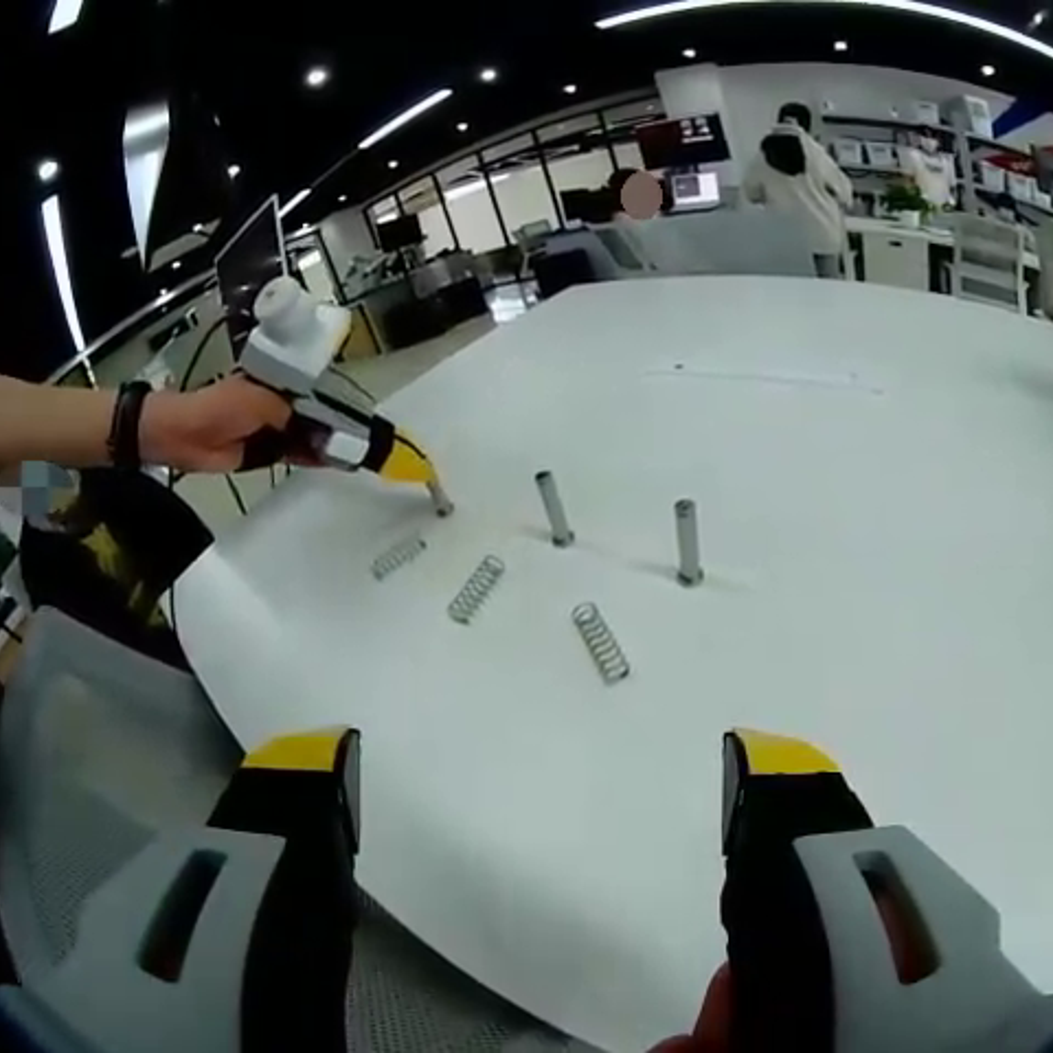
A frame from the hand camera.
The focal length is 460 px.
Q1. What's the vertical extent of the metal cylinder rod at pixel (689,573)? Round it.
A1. Around 6 cm.

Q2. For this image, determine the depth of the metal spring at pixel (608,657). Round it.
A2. Around 25 cm.

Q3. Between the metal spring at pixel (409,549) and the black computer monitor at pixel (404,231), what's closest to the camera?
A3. The metal spring.

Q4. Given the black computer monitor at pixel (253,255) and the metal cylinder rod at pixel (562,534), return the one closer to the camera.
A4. The metal cylinder rod.

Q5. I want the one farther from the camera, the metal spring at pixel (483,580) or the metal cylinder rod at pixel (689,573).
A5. The metal spring.

